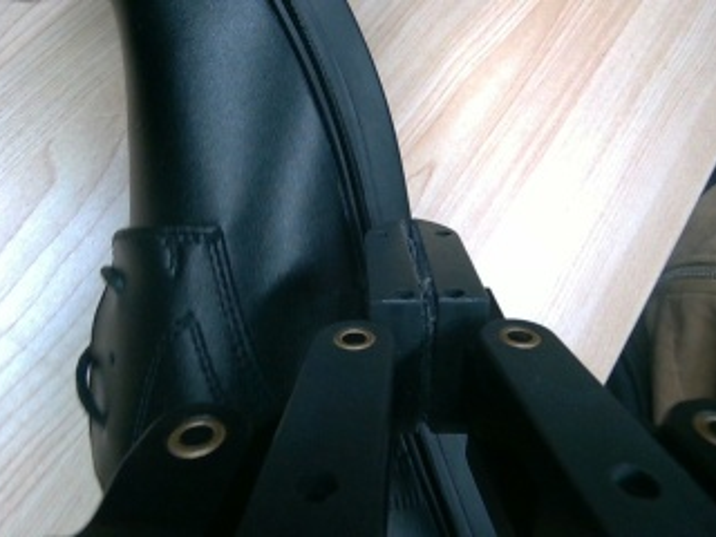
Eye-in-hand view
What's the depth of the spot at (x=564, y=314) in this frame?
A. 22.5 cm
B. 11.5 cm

A

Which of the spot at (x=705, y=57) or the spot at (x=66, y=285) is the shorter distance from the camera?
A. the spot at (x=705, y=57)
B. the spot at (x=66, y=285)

B

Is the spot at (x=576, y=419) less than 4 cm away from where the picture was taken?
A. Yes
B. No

B

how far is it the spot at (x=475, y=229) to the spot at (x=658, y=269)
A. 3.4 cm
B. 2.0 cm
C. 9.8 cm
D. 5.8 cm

C

